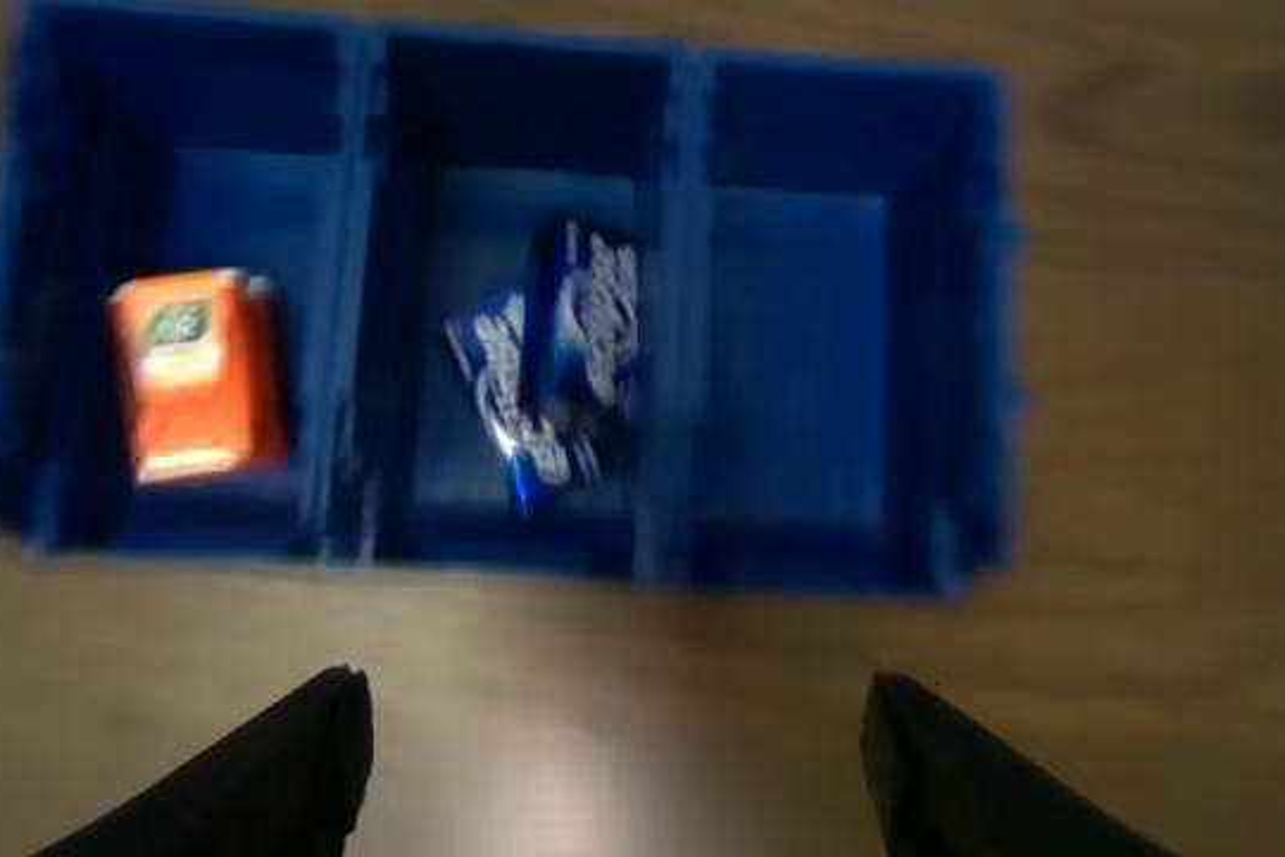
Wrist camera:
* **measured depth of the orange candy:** 249mm
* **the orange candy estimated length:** 64mm
